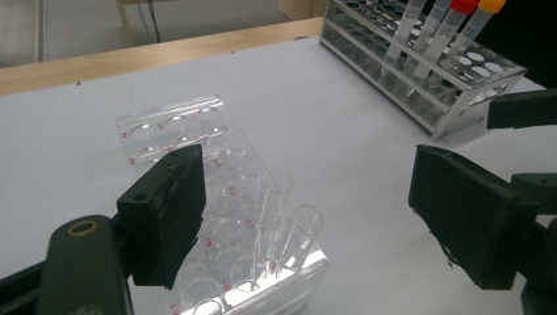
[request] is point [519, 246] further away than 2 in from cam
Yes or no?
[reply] yes
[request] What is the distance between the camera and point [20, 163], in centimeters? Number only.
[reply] 25.3
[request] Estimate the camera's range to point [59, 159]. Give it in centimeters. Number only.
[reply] 26.0
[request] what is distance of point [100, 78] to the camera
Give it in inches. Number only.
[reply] 14.9
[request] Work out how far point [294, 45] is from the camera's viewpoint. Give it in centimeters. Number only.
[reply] 44.7
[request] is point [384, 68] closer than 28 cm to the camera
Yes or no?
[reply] no
